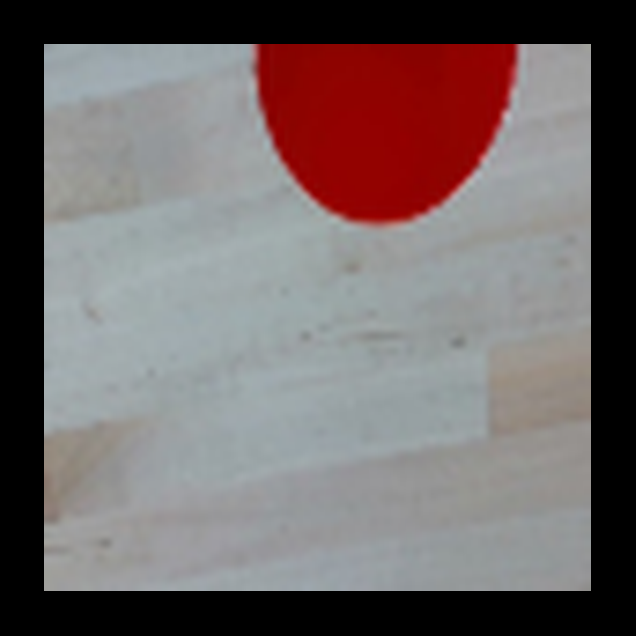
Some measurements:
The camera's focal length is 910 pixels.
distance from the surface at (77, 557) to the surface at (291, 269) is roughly 6.0 inches
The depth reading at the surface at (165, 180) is 14.4 inches.
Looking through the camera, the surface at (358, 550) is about 17.4 inches away.
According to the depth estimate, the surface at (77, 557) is 17.2 inches from the camera.
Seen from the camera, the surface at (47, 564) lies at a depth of 17.3 inches.
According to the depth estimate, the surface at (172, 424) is 16.2 inches from the camera.
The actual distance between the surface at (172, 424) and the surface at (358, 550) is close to 4.0 inches.
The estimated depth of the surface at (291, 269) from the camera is 15.1 inches.
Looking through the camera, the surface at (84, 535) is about 17.1 inches away.
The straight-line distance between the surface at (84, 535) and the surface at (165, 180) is 5.7 inches.
